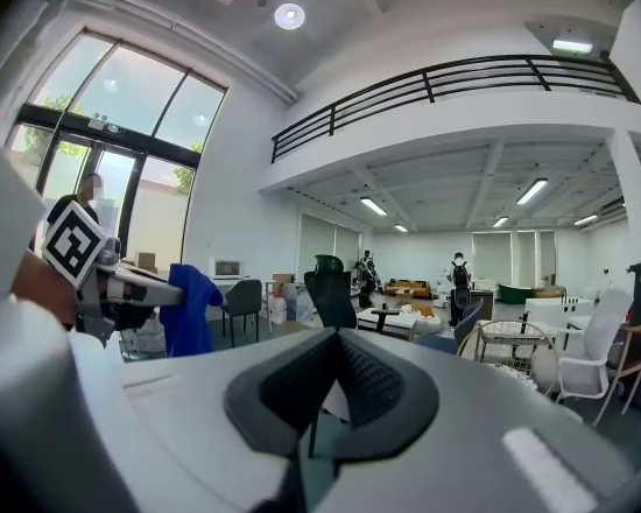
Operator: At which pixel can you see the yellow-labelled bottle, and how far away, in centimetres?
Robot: There isn't a yellow-labelled bottle in this view.
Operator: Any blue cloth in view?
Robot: yep
